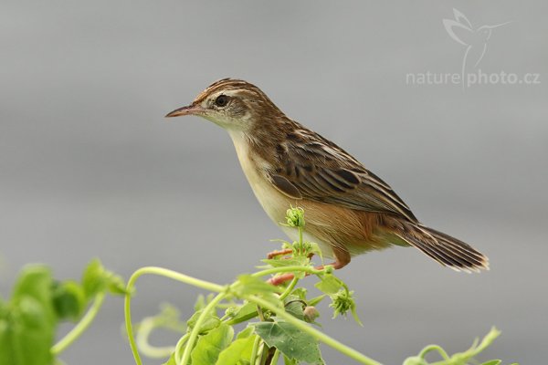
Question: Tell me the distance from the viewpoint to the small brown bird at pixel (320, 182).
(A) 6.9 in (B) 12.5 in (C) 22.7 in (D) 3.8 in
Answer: B

